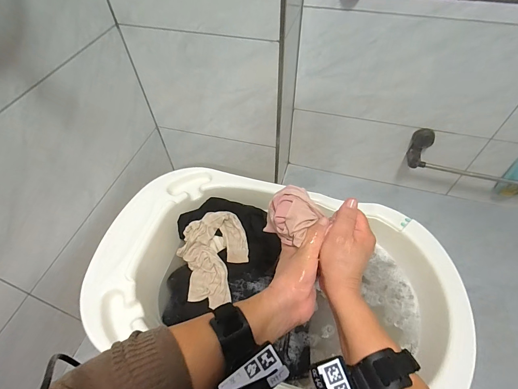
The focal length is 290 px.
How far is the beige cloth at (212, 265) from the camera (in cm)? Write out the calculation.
Edge pixels: (212, 212), (212, 309)
Real span: about 25.5 cm
Apparent span = 309 - 212 = 97 px
Distance = focal length * real span / apparent span = 290 * 25.5 / 97 = 76.2 cm
